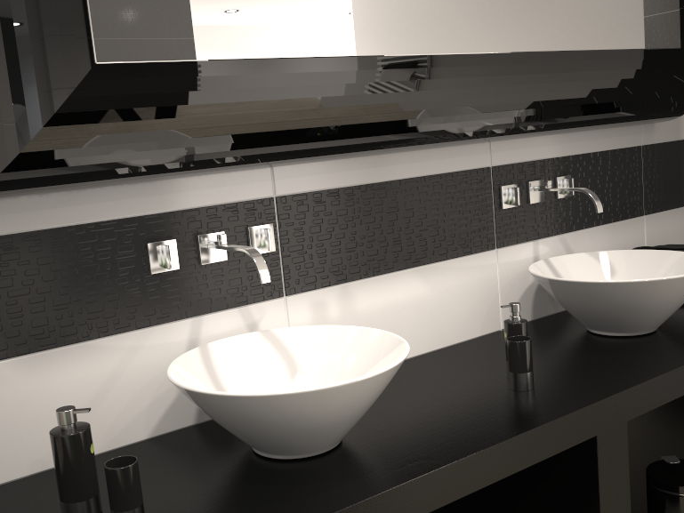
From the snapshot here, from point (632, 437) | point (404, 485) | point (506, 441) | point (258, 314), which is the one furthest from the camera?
point (632, 437)

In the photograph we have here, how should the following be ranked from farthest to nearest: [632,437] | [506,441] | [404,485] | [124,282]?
1. [632,437]
2. [124,282]
3. [506,441]
4. [404,485]

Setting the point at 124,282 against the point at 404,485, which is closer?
the point at 404,485

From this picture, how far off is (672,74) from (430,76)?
45.6 inches

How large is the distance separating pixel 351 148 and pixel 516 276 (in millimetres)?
937

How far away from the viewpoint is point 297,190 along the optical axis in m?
2.18

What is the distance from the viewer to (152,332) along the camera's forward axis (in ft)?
6.38

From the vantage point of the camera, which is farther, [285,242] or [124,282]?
[285,242]

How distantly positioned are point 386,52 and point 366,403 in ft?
2.92

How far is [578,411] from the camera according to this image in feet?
6.30

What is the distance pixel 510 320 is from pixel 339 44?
2.86ft

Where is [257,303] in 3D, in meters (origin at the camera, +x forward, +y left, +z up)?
(2.13, 0.23, -0.13)

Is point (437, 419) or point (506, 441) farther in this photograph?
point (437, 419)

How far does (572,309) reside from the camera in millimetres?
2524

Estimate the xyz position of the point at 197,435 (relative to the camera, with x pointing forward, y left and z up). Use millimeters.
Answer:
(1952, 360, -447)

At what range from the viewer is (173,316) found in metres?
1.98

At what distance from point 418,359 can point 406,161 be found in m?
0.61

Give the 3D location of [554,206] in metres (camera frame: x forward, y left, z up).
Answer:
(2.86, -0.76, 0.18)

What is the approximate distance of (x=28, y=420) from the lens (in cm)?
177

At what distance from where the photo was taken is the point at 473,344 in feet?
8.44

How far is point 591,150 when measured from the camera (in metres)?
2.97

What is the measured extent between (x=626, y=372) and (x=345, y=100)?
1.05 metres

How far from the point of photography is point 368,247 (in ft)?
7.71
